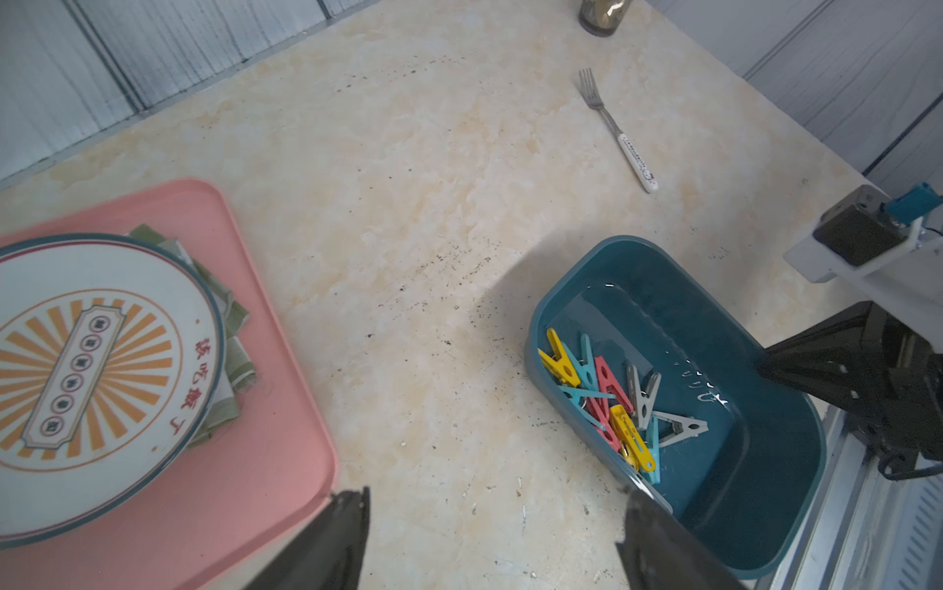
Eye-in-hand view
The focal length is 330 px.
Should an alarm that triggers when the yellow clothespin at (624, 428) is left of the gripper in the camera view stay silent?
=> yes
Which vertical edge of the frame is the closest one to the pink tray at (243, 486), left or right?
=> left
